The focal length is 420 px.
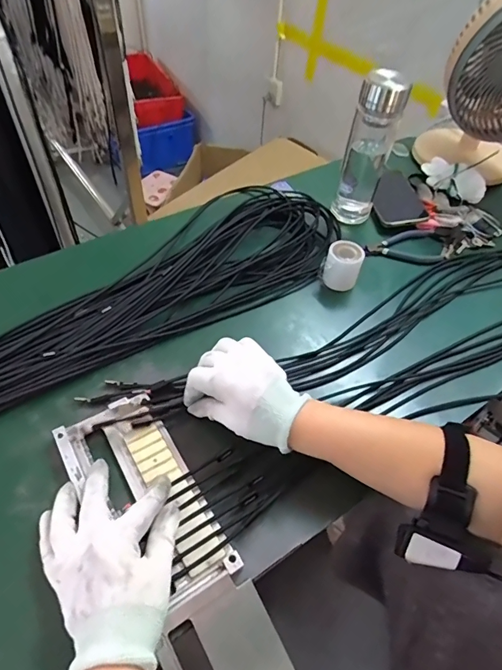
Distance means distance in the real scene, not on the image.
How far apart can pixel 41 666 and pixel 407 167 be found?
863 mm

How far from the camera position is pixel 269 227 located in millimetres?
669

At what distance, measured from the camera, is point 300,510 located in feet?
1.310

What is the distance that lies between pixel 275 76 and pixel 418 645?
162.8cm

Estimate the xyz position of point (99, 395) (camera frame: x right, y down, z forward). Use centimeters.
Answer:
(-16.7, 6.7, 46.2)

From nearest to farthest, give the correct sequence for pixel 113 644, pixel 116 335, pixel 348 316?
pixel 113 644
pixel 116 335
pixel 348 316

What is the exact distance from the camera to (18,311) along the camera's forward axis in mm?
623

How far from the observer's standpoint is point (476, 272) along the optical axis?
639 millimetres

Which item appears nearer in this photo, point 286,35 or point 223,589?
point 223,589

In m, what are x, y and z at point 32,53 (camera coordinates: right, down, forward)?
(-0.606, -0.780, 1.161)

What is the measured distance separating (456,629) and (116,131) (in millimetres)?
1105

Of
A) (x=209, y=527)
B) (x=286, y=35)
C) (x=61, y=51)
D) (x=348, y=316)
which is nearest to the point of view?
(x=209, y=527)

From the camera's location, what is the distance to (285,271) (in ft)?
1.971

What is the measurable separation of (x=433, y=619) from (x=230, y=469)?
0.234 metres

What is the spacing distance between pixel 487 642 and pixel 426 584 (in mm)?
59

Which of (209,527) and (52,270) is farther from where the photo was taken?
(52,270)

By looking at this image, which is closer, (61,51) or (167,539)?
(167,539)

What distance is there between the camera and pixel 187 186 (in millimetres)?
1647

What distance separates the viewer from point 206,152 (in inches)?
66.70

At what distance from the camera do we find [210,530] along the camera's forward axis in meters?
0.378

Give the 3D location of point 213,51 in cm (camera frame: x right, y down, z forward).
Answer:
(-15.2, -115.6, 171.8)

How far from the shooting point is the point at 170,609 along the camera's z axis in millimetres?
329

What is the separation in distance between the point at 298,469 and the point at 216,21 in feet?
5.983
